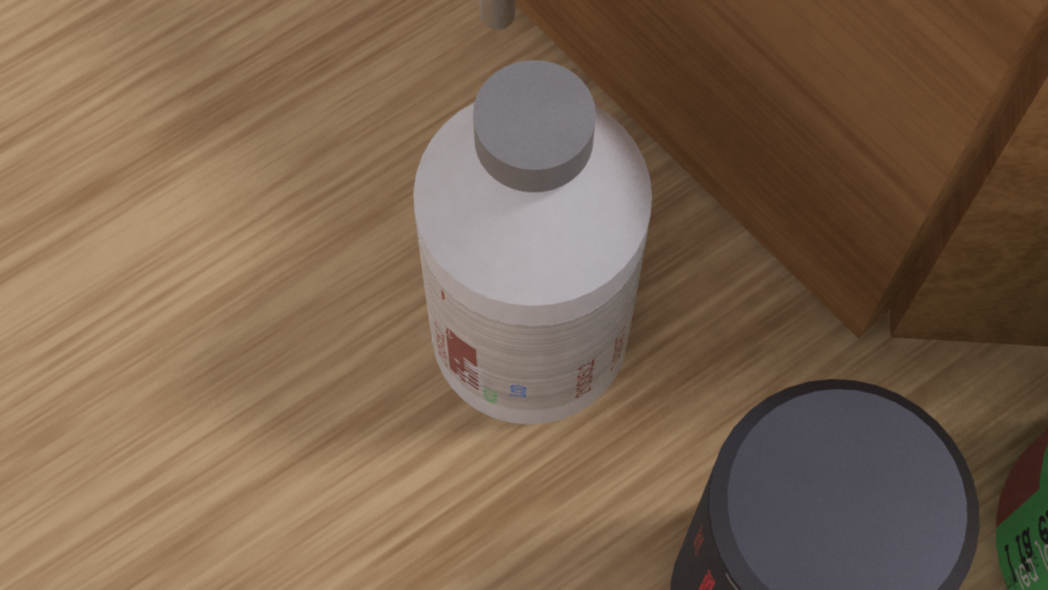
3D dist the spot at pixel (748,311) to the bottle at (531,244): 14.6 centimetres
3D dist the spot at pixel (287,189) to the spot at pixel (689,515): 17.3 centimetres
3D dist the spot at pixel (946,439) to the spot at pixel (935,581): 3.6 centimetres
3D dist the spot at pixel (479,80) to the spot at pixel (781,261): 12.2 centimetres
greater camera distance (the spot at pixel (287,189), the bottle at (531,244)): the spot at pixel (287,189)
